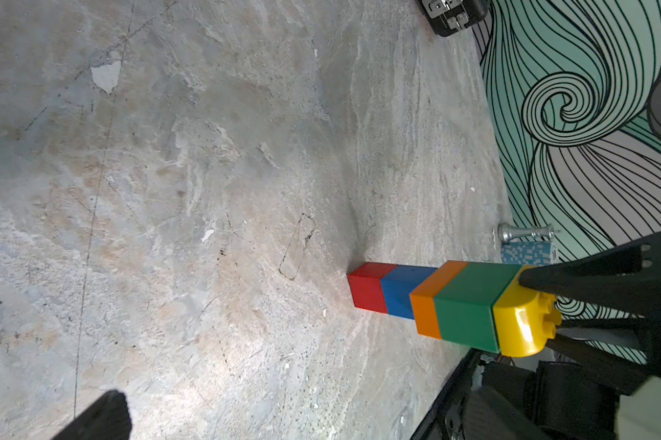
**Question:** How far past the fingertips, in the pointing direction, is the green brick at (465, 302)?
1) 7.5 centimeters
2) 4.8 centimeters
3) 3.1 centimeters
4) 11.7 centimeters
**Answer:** 4) 11.7 centimeters

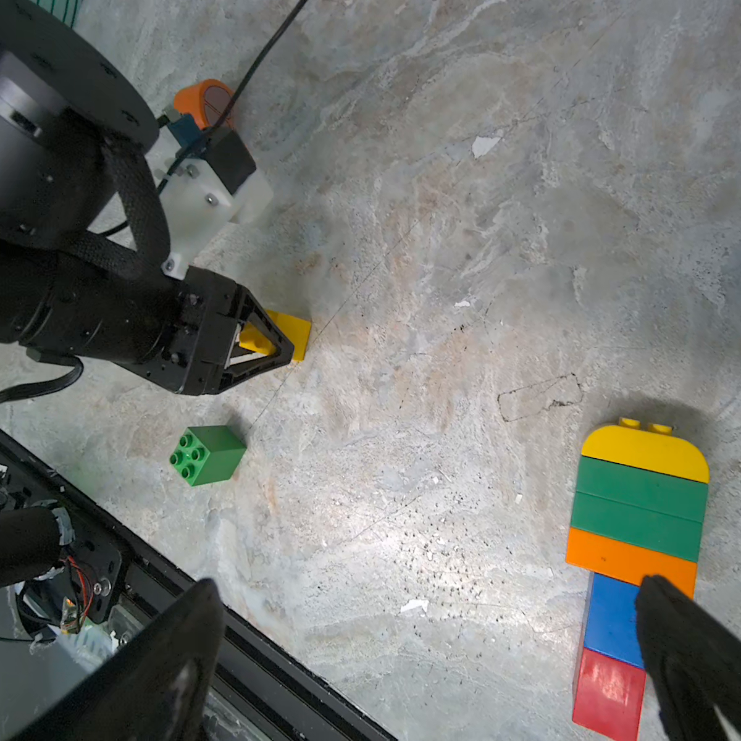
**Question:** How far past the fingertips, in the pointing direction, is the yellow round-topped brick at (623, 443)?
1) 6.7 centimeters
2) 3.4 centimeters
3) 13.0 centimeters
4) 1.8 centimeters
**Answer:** 3) 13.0 centimeters

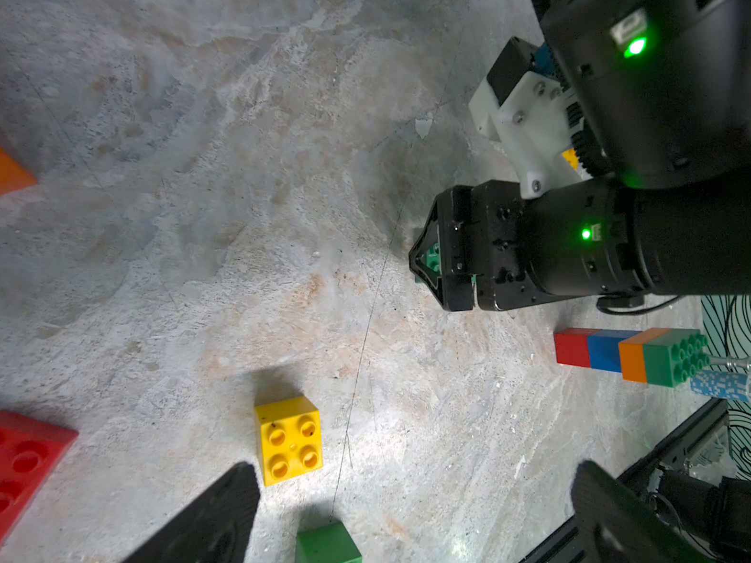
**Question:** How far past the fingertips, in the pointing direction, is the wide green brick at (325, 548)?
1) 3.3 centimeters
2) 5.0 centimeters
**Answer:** 2) 5.0 centimeters

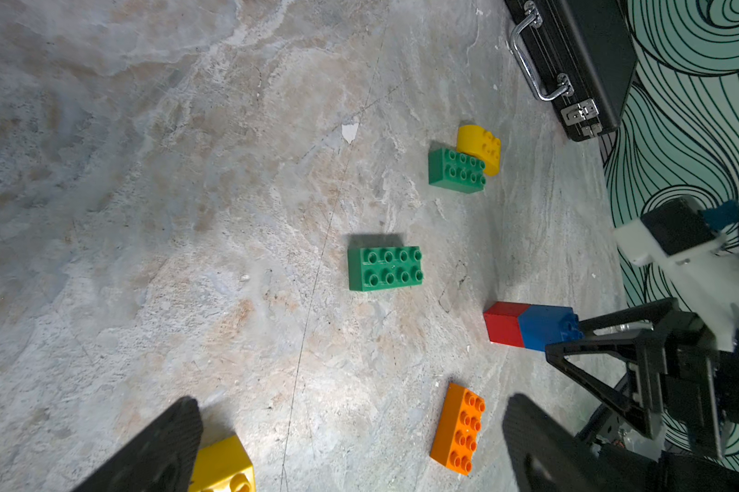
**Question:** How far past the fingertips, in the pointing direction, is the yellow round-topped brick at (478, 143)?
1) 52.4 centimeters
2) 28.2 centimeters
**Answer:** 2) 28.2 centimeters

